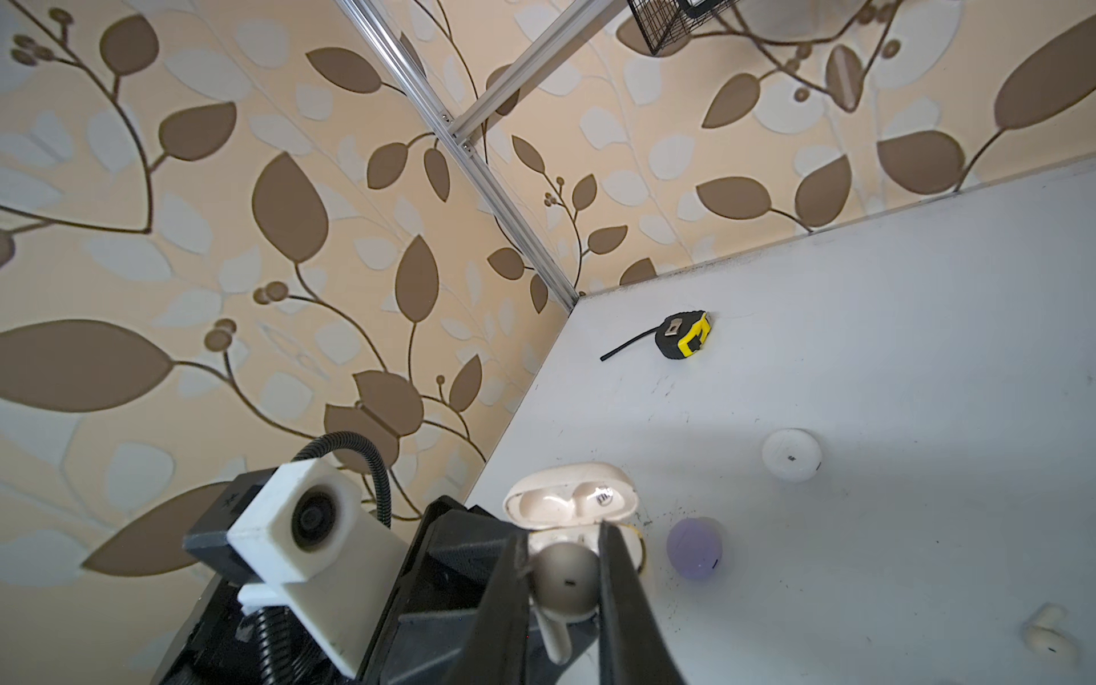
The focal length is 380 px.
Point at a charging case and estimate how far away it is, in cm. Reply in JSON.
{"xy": [561, 503], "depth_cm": 11.8}
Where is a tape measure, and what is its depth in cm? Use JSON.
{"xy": [683, 331], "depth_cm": 55.1}
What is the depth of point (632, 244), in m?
0.777
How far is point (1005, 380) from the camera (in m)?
0.311
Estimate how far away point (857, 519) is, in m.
0.310
